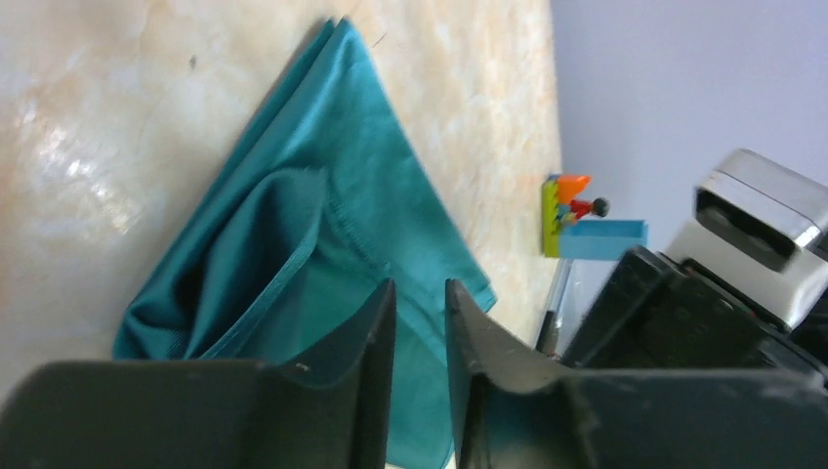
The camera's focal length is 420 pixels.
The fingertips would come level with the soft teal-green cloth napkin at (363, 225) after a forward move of 5.5 cm.
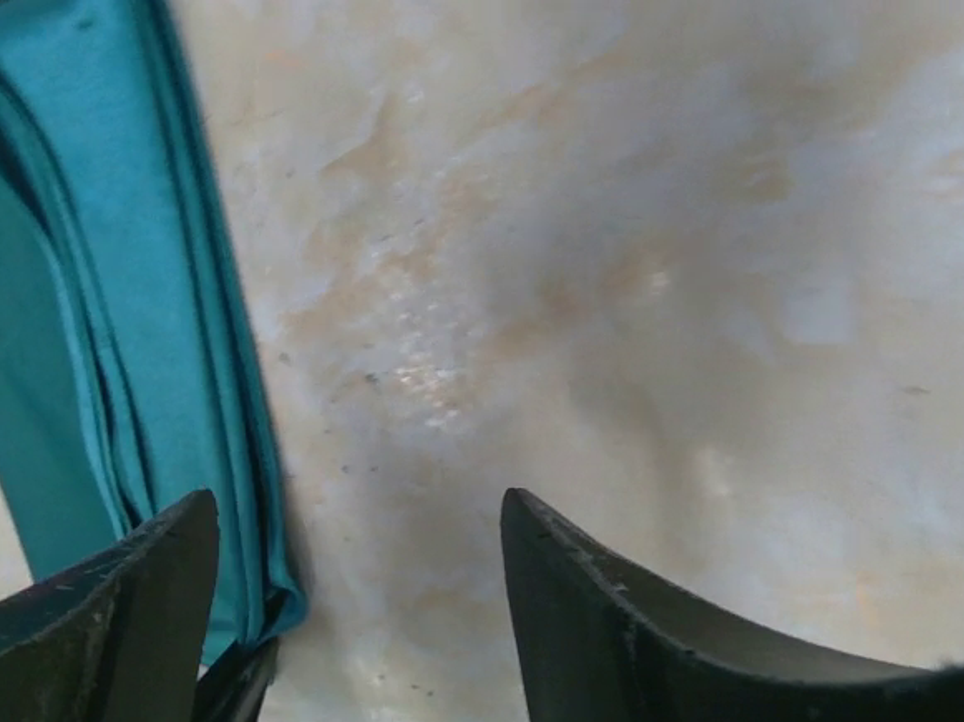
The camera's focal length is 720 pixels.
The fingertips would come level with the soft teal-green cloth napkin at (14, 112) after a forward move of 13.2 cm.
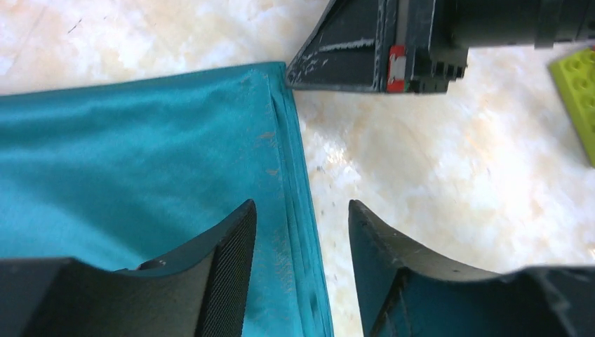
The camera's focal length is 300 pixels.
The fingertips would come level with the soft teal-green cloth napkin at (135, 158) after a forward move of 5.5 cm.
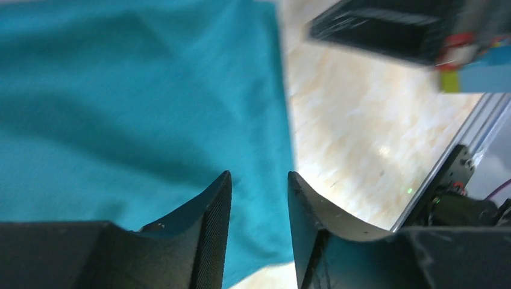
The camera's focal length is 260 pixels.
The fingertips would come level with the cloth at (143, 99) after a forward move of 5.0 cm.
